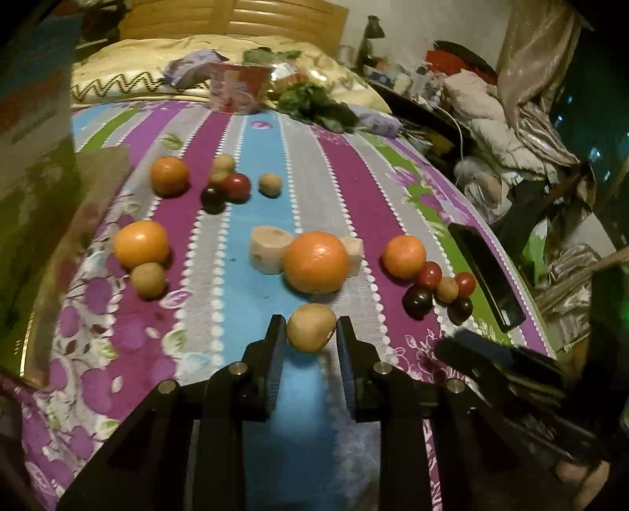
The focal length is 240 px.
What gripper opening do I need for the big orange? 4.4 cm
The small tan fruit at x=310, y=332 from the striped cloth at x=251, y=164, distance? 22.1 cm
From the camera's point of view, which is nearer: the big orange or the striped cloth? the big orange
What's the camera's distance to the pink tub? 32.7 cm
